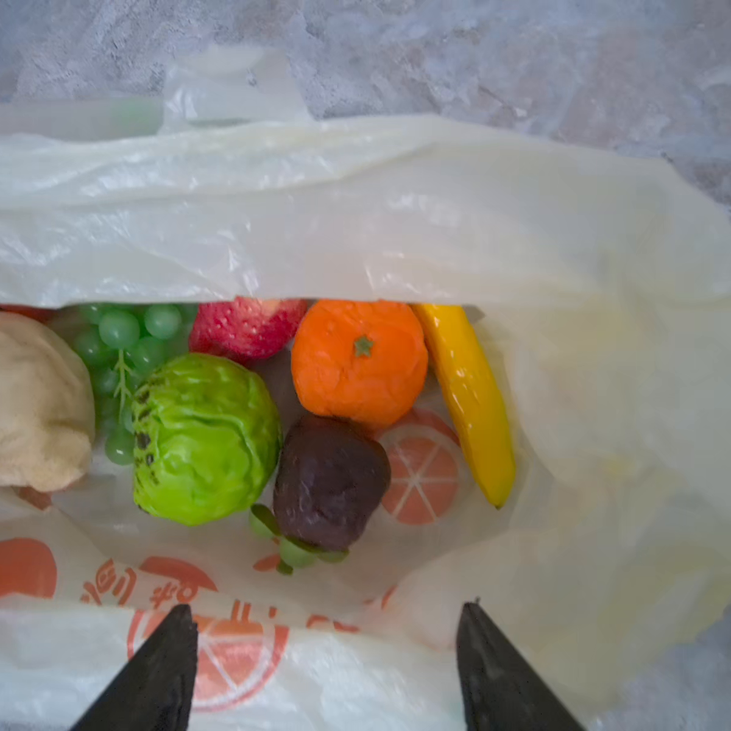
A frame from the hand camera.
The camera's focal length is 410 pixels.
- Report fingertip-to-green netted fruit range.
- 9.5 cm
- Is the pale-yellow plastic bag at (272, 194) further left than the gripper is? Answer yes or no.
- yes
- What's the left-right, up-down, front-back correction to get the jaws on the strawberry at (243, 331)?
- left by 3.6 cm, then up by 2.2 cm, then forward by 13.0 cm
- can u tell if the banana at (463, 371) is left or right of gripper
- right
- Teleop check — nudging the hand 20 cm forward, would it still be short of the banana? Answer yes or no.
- no
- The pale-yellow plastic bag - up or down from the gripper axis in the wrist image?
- up
